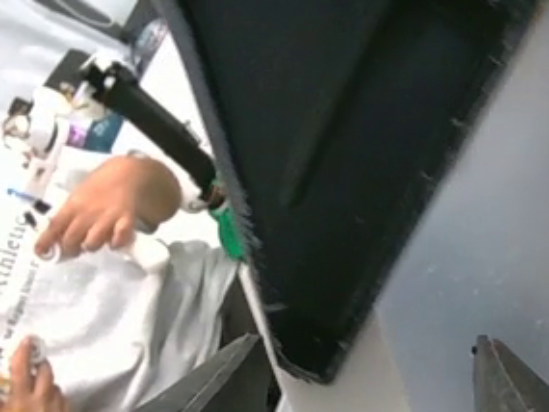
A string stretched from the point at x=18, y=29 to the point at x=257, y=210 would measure 88.1 in.
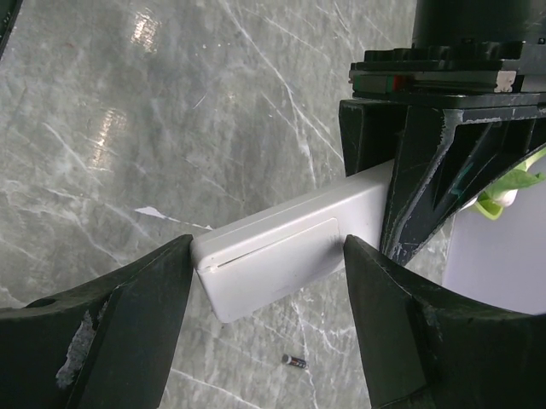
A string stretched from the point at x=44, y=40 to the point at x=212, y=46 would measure 4.9 in.
